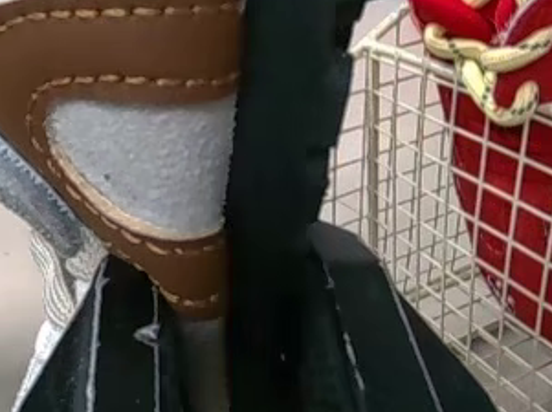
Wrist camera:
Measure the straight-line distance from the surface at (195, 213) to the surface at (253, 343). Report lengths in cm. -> About 1.8 centimetres, straight-line.
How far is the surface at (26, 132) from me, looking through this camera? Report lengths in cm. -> I'd estimate 6.8 centimetres.
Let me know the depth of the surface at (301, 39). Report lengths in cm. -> 6.3 centimetres or so.
